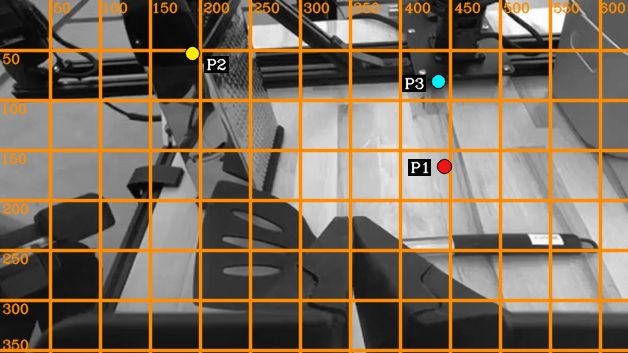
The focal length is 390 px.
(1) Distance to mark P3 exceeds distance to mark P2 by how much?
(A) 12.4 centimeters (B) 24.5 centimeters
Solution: (B)
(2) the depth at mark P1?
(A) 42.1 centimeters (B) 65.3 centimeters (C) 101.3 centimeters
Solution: (A)
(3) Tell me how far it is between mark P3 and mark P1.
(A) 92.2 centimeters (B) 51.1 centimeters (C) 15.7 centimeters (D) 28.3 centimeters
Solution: (C)
